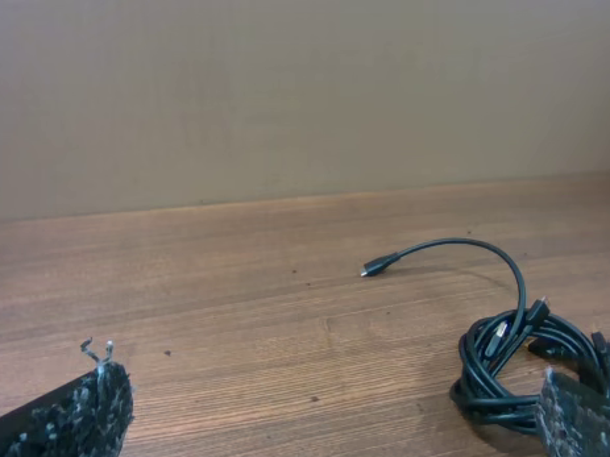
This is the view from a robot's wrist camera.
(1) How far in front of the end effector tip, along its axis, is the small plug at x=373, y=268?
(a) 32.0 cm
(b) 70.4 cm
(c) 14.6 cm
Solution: a
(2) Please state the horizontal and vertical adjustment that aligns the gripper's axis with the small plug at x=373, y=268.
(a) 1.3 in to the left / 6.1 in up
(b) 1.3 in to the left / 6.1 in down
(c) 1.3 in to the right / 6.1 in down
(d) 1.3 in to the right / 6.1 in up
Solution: c
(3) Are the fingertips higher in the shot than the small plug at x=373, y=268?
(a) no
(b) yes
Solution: a
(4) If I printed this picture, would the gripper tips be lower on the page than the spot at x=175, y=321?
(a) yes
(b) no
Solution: a
